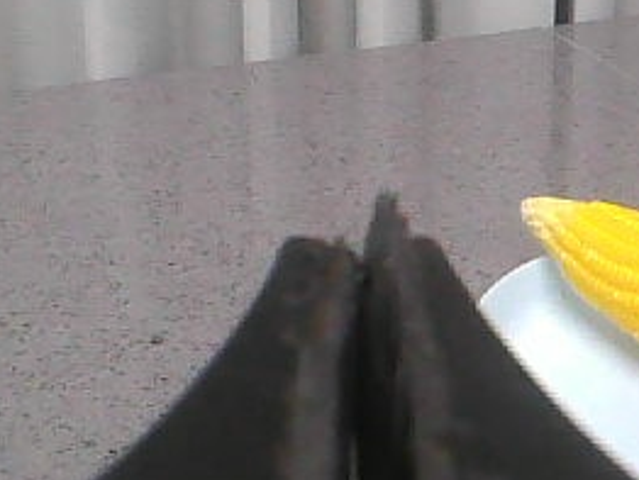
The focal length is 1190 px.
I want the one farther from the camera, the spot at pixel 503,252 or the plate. the spot at pixel 503,252
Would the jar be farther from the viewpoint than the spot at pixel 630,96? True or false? not in this picture
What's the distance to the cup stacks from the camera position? cup stacks not visible
